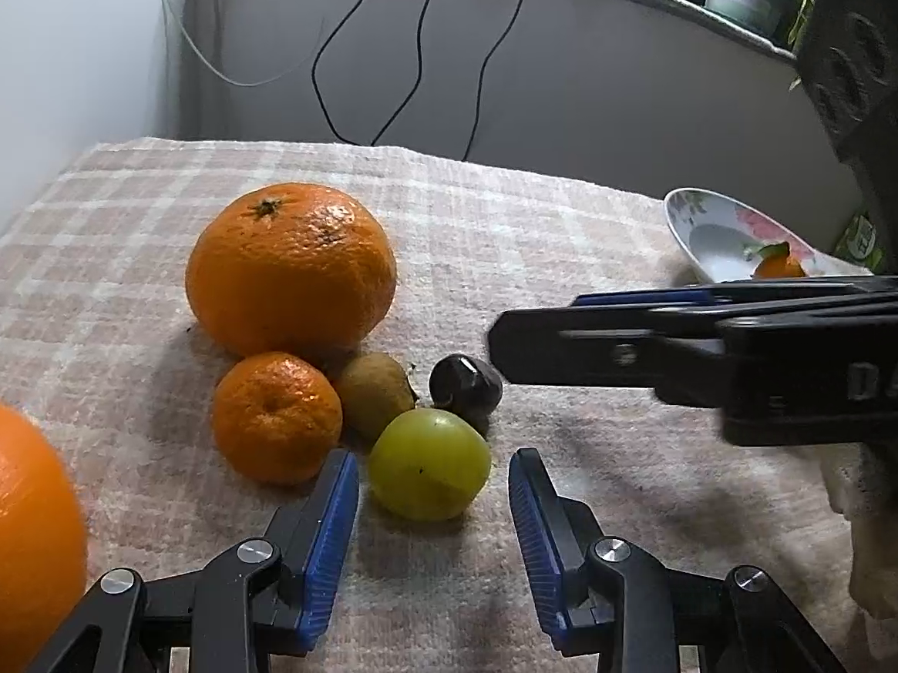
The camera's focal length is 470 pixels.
- quick one: does the plate at (719, 232) move right or left to get to the green round fruit at (428, 465)?
Options: left | right
- left
- Is the measured width of the green round fruit at (428, 465) below 0.07 m?
Options: No | Yes
- Yes
- Does sliding the plate at (719, 232) across to the green round fruit at (428, 465) bring it closer to the camera or take it farther from the camera?
Options: farther | closer
- closer
- Tell me if the plate at (719, 232) is up or down from the green round fruit at (428, 465) in this photo.
Options: down | up
- up
